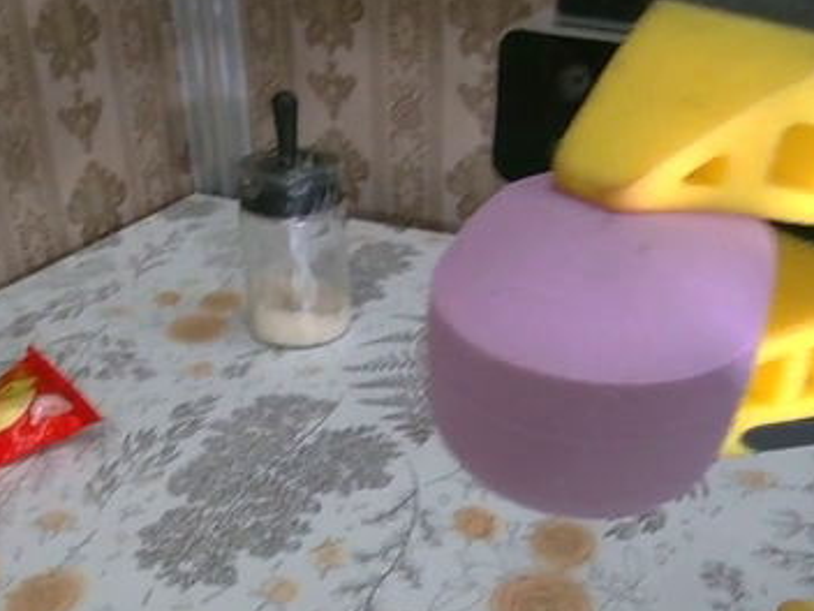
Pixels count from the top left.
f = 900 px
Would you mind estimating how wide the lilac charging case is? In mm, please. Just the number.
36
